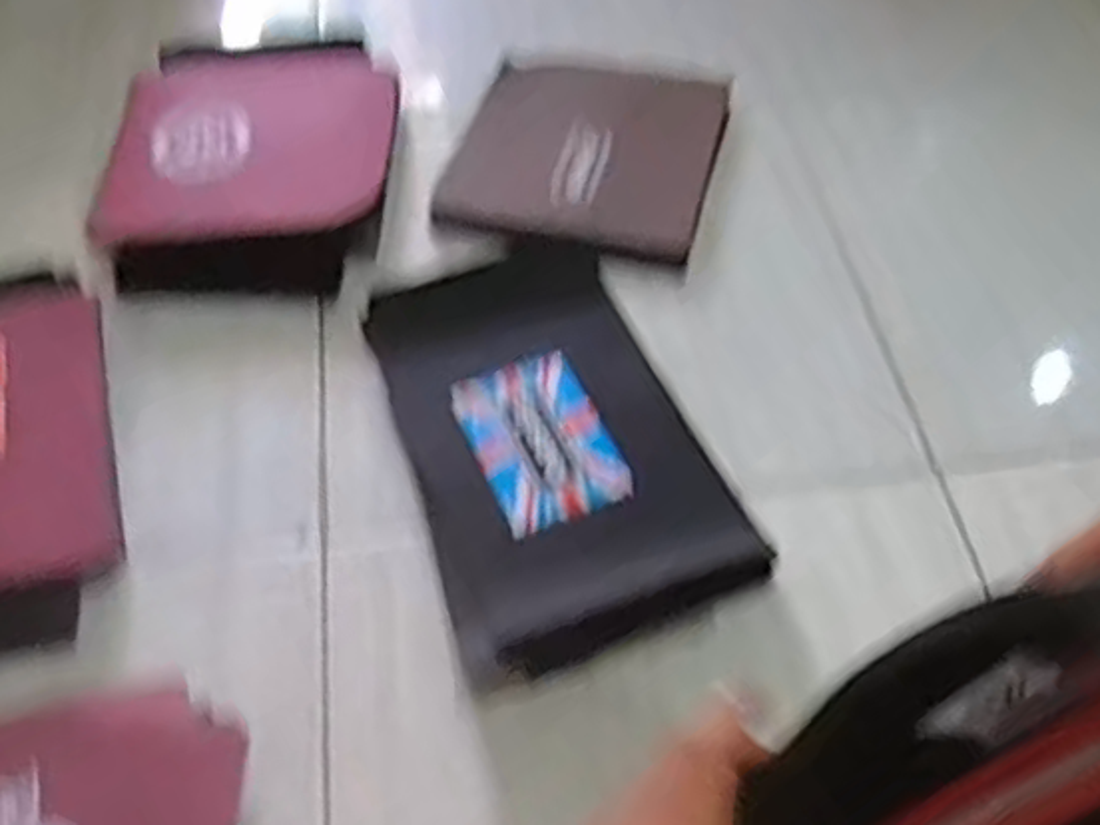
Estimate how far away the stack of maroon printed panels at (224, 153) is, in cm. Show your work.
Opposite edges: (102, 174), (388, 172)
Real span ≈ 23.1 cm
Apparent span = √((388 - 102)² + (174 - 172)²) = 286 px
Focal length ≈ 1110 px
Distance from the camera = focal length × real span / apparent span = 1110 × 23.1 / 286 = 89.7 cm
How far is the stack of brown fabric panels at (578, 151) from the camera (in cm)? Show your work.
Opposite edges: (465, 132), (710, 179)
Real span ≈ 20.4 cm
Apparent span = √((710 - 465)² + (179 - 132)²) = 249 px
Distance from the camera = focal length × real span / apparent span = 1110 × 20.4 / 249 = 90.9 cm
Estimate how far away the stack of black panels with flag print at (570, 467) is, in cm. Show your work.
Opposite edges: (505, 259), (626, 637)
Real span ≈ 26.4 cm
Apparent span = √((626 - 505)² + (637 - 259)²) = 397 px
Distance from the camera = focal length × real span / apparent span = 1110 × 26.4 / 397 = 73.8 cm
